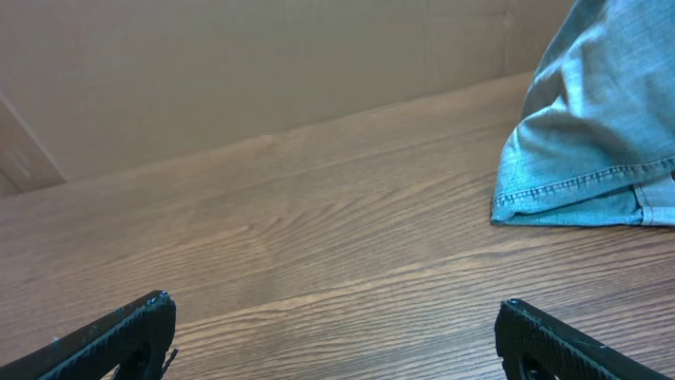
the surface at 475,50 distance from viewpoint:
24 inches.
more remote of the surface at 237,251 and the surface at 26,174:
The surface at 26,174.
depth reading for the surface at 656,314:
9 inches.
